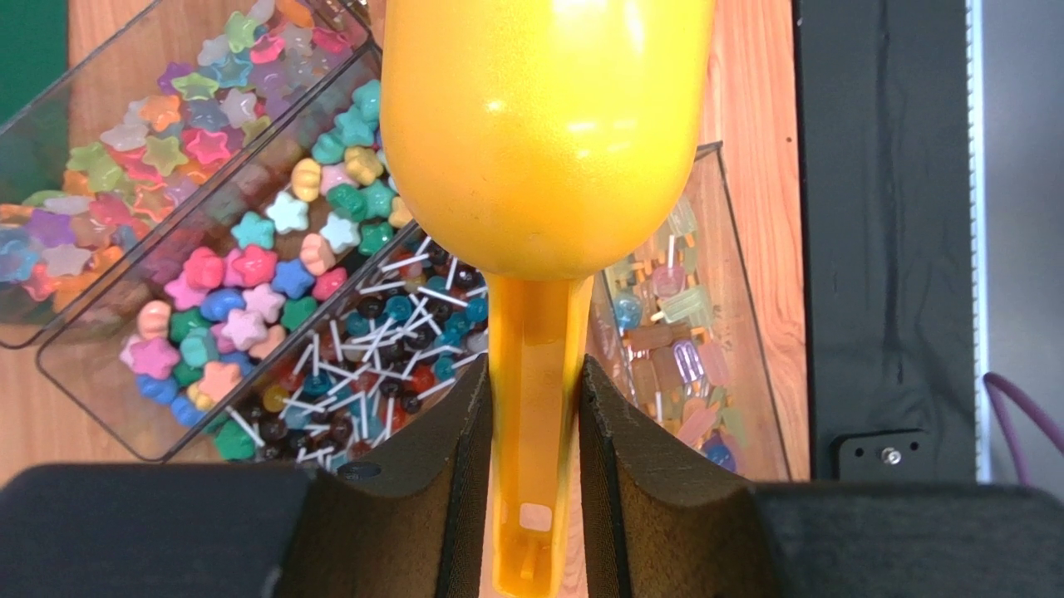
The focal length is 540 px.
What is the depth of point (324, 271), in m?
0.312
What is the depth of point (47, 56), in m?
0.303
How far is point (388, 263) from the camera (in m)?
0.309
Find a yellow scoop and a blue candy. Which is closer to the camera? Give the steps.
Yellow scoop: pixel (541, 100), depth ≈ 8.4 cm
Blue candy: pixel (223, 300), depth ≈ 30.2 cm
Depths: 8.4 < 30.2
Closer: yellow scoop
